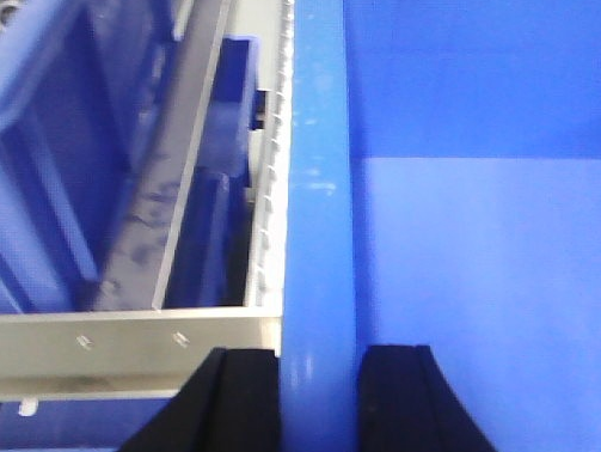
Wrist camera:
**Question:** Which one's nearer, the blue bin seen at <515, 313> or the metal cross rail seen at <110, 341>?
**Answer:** The blue bin

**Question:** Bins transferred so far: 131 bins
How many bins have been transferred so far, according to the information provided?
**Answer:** A total of 131 bins have been transferred so far.

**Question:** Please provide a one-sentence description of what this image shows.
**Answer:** The image shows a close-up view of blue plastic surfaces beside metal rails, with dark gripper parts visible at the bottom edge.

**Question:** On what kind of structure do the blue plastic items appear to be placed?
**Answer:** They appear to be on a rack with metal rails.

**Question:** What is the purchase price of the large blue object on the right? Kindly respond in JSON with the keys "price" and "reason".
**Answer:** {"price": null, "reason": "The price cannot be determined from the photo."}

